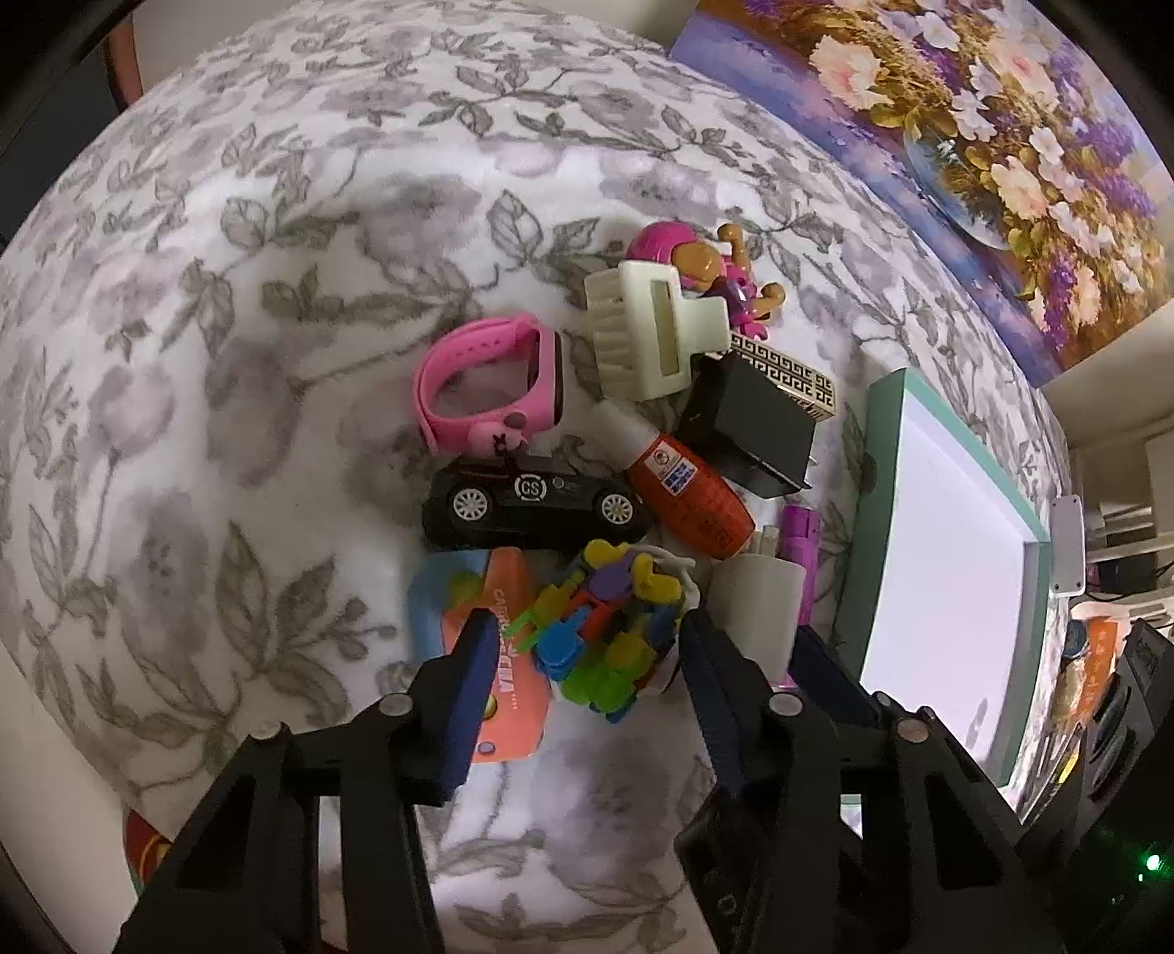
Q1. Listing the pink watch and the orange bottle at (690, 498) by position from left to right, someone accidentally reversed the order. Which ended up last, the pink watch or the orange bottle at (690, 498)?
A1. the pink watch

Q2. Measuring horizontal pixel position from the image's left edge, is the pink watch farther from that edge than the orange bottle at (690, 498)?
A2. no

